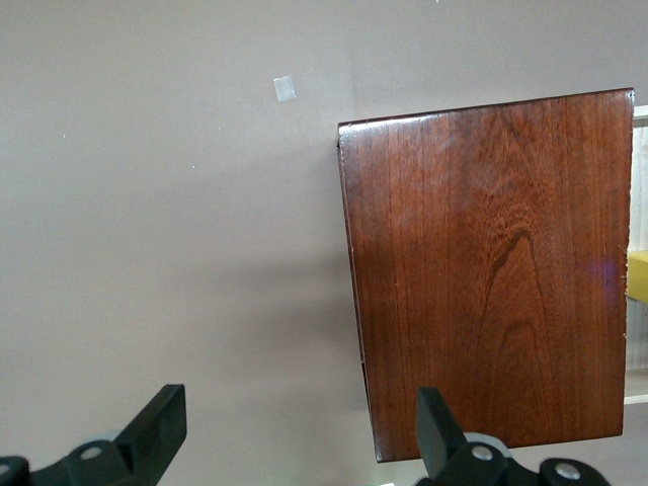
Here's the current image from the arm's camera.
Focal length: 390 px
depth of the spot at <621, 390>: 391 mm
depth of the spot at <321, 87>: 530 mm
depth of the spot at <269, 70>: 525 mm
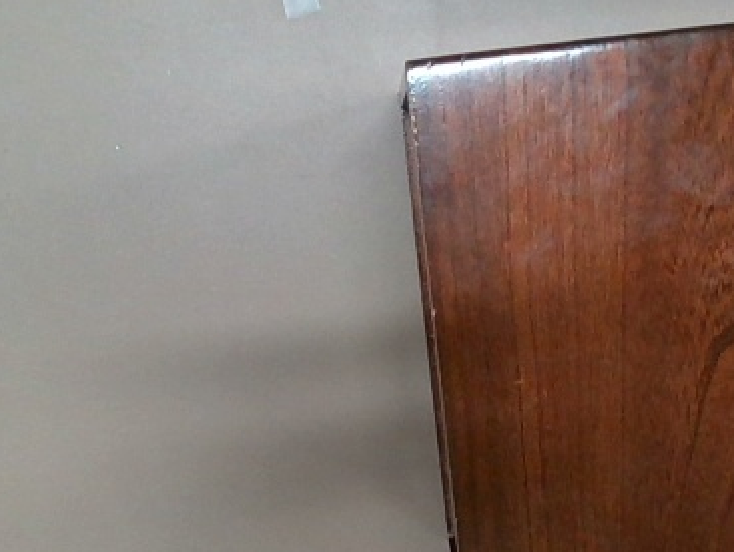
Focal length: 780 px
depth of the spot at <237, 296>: 573 mm
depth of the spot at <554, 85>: 343 mm
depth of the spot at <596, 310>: 359 mm
